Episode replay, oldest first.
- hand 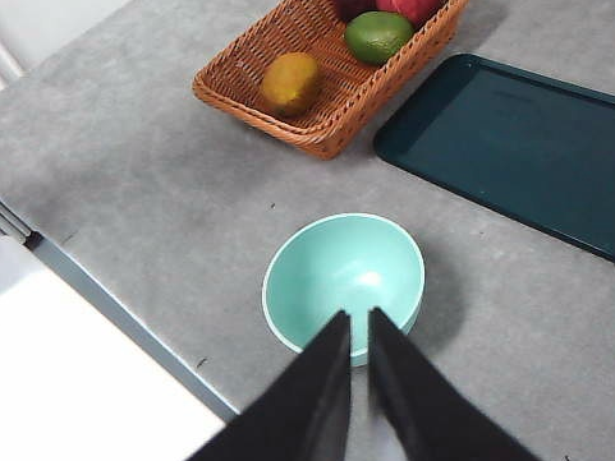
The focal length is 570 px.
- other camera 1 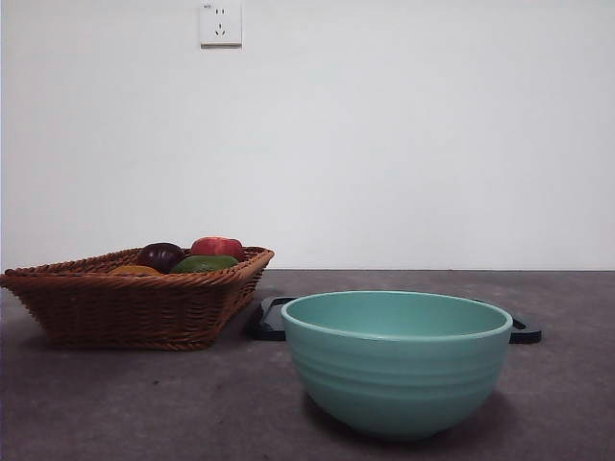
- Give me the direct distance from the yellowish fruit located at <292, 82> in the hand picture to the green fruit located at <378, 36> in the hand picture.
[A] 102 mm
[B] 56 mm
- A
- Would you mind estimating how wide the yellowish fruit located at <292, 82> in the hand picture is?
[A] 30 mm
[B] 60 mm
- B
